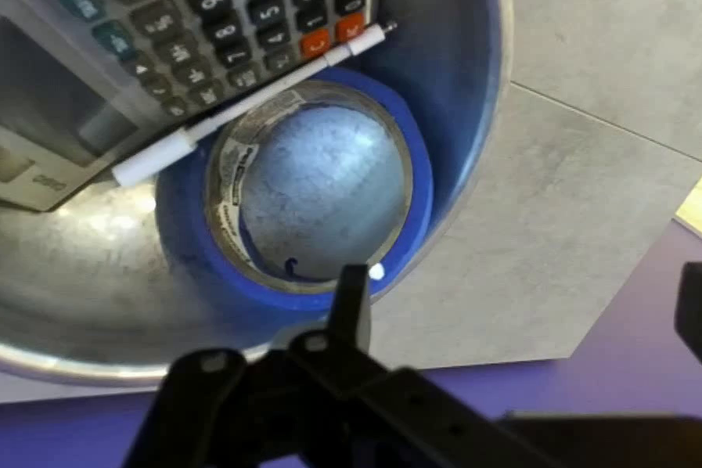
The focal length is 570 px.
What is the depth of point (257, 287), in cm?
23.5
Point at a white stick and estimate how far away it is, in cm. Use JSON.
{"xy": [250, 102], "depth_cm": 21.5}
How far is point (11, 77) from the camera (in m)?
0.135
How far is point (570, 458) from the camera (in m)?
0.085
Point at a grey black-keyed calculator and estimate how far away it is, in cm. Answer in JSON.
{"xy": [138, 45], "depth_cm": 15.3}
